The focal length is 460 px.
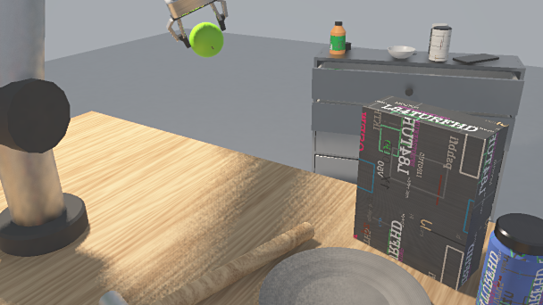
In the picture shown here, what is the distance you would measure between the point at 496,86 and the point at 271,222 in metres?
1.179

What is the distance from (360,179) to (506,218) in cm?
18.5

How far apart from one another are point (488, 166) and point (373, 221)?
173 mm

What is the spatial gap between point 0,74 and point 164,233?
30.7 cm

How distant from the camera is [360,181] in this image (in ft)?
2.057

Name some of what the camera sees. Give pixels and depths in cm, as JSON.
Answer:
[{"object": "plate", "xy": [346, 289], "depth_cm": 56.8}, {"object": "hammer", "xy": [188, 297], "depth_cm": 53.4}, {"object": "box", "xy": [427, 185], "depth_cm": 55.3}, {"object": "jar", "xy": [517, 272], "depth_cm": 47.4}]

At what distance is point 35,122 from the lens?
1.909 ft

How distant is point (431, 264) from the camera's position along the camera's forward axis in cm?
58.4

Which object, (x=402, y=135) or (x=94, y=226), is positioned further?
(x=94, y=226)

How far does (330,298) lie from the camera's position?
1.820ft

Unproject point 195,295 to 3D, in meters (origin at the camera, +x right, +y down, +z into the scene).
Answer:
(-0.089, 0.167, 0.538)

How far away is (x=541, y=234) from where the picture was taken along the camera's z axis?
0.473 meters

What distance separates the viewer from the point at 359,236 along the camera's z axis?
0.661m

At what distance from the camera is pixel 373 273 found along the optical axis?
0.585m

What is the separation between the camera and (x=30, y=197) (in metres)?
0.626

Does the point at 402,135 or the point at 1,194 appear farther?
the point at 1,194

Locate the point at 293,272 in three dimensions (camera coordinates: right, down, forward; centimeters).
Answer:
(2.7, 15.1, 58.5)
